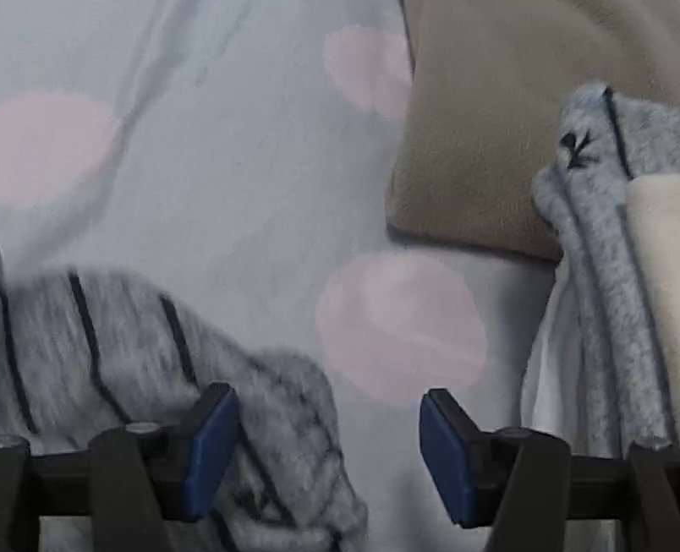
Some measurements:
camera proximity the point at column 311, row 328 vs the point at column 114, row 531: point at column 114, row 531
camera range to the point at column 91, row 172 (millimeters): 253
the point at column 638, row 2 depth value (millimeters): 303
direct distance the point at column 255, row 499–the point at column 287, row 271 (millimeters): 113
